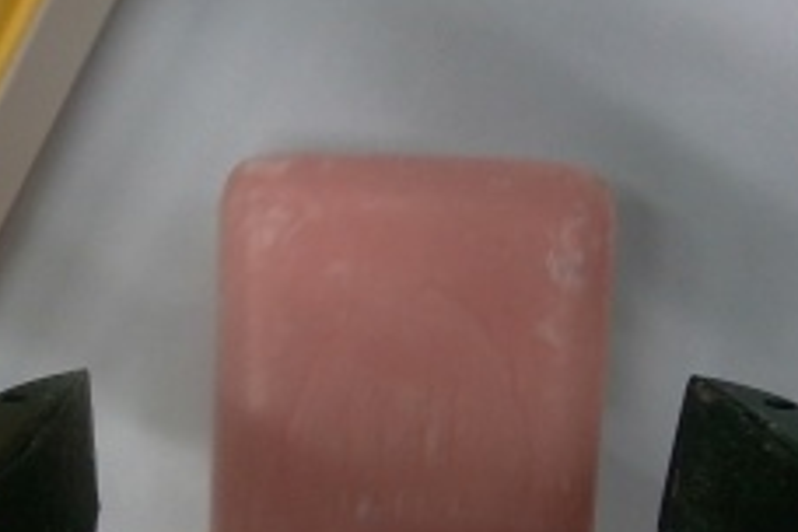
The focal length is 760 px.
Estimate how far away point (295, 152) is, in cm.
12.7
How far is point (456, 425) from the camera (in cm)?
10.0
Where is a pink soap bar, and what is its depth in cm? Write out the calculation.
Position in the image: (404, 439)
Opposite edges: (216, 428), (597, 444)
Span in the image = √((597 - 216)² + (444 - 428)²) = 381 px
Actual span ≈ 5.1 cm
Distance from the camera = focal length × actual span / span in the image = 760 × 5.1 / 381 = 10.2 cm
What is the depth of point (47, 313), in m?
0.13
